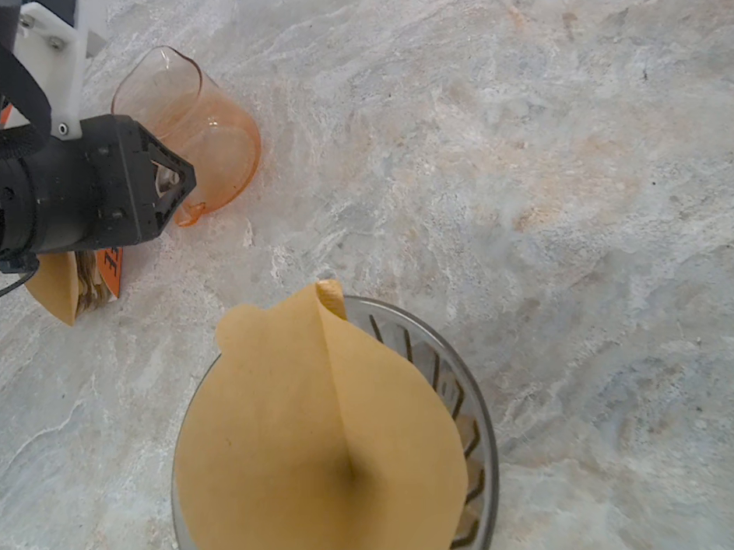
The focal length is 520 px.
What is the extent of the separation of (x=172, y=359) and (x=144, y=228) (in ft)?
0.444

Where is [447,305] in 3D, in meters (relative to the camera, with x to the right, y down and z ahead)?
(0.055, 0.021, 0.367)

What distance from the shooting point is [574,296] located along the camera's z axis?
350 mm

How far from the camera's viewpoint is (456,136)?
42.2 cm

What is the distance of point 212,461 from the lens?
7.17 inches

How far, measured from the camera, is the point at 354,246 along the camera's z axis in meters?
0.403

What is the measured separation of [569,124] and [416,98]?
0.408ft

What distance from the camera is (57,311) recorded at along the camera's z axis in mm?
396

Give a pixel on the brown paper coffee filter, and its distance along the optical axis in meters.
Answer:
(324,471), 0.224 meters

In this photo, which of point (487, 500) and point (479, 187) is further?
point (479, 187)

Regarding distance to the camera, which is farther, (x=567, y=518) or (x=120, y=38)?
(x=120, y=38)

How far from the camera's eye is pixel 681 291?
336 millimetres

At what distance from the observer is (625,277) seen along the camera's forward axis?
0.347 m

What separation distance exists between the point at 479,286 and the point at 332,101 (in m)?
0.210

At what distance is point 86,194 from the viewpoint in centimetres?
28.4

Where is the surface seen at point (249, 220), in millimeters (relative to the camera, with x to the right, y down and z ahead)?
(-99, -42, 435)

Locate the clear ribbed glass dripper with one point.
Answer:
(470, 407)

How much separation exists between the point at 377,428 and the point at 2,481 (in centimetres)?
34.9

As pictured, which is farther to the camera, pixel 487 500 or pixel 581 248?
pixel 581 248
